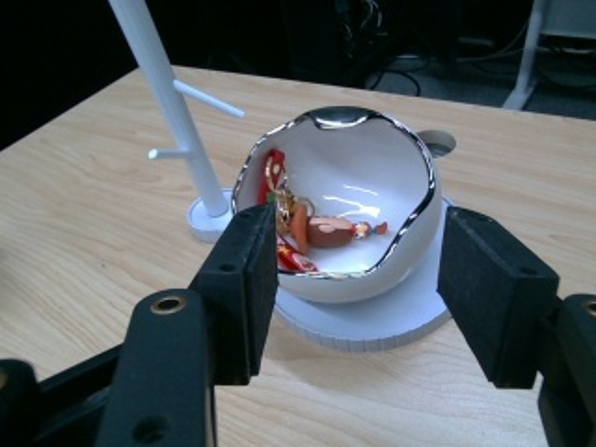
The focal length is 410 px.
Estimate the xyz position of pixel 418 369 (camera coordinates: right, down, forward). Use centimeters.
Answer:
(7.7, 9.3, 25.2)

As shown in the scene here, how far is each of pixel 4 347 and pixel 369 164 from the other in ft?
1.06

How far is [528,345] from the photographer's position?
7.5cm

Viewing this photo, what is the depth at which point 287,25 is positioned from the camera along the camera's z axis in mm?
1628

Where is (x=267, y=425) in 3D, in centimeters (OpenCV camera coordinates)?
(-1.8, 12.4, 24.9)

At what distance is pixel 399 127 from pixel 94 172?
1.297 ft

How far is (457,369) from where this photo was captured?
24.6cm

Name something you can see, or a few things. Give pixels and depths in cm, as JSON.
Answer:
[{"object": "white peg stand", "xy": [177, 112], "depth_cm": 30.7}, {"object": "keychain charm", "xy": [328, 228], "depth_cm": 28.8}, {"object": "white bowl", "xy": [343, 200], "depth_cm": 31.4}]

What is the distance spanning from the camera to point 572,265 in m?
0.28

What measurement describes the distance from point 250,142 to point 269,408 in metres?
0.31

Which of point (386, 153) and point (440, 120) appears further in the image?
point (440, 120)

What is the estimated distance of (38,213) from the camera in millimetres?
464

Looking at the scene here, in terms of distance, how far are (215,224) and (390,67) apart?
1.73 metres

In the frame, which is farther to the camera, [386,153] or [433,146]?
[433,146]

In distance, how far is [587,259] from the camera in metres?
0.28

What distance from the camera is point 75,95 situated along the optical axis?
106.6 cm

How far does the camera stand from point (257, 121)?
509 millimetres

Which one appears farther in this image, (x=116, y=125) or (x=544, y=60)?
(x=544, y=60)
